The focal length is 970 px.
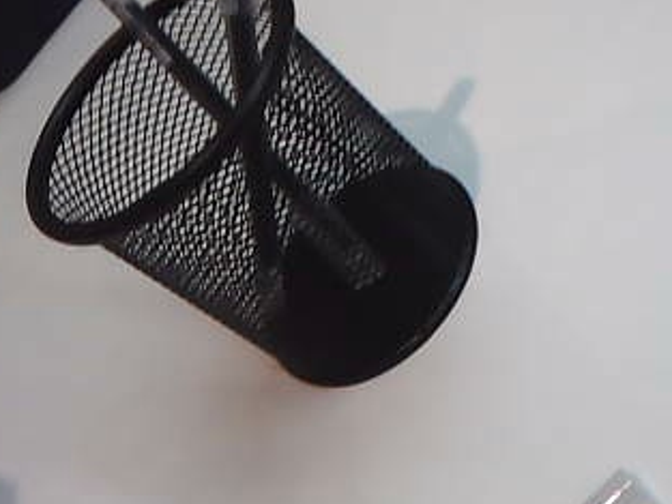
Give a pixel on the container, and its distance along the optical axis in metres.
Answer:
(245, 189), 0.246 metres

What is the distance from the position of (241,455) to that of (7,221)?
24.8 centimetres

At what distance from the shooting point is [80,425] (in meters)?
0.377

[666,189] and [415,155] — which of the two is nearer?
[666,189]

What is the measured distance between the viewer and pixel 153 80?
0.988 feet

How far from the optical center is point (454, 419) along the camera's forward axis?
0.269m

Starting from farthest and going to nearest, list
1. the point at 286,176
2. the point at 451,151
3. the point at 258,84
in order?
the point at 451,151 > the point at 286,176 > the point at 258,84

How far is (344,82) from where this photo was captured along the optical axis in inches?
10.93

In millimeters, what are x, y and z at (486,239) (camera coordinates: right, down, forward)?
(46, -4, 298)

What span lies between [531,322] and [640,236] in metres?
0.039

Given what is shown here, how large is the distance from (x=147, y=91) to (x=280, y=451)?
116mm

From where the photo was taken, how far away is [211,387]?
34.2 centimetres

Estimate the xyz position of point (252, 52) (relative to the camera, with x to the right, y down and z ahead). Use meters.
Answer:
(-0.022, -0.054, 0.266)

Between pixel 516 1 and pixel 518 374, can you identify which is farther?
pixel 516 1

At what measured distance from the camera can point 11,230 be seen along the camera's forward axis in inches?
19.75

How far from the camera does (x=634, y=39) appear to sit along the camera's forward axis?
304mm

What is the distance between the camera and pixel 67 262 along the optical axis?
0.449 meters

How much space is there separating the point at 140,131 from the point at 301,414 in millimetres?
100
